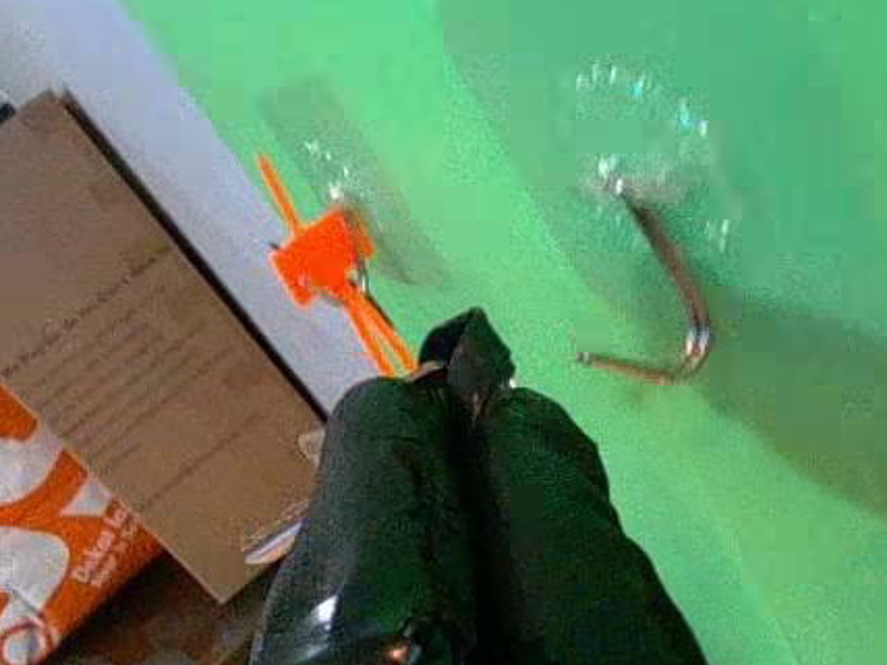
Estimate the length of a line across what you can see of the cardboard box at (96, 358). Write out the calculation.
True size ≈ 15.9 cm
Opposite edges: (38, 417), (192, 263)
Size in pixels = √((192 − 38)² + (417 − 263)²) = 218 px
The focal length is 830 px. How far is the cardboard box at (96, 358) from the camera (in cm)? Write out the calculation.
Depth = focal length × true size ÷ size in pixels = 830 × 15.9 ÷ 218 = 60.5 cm
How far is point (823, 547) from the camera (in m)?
0.118
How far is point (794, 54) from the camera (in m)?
0.070
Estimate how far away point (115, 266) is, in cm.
59.4
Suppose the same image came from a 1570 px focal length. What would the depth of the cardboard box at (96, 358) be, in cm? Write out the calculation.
Depth = focal length × true size ÷ size in pixels = 1570 × 15.9 ÷ 218 = 114.5 cm
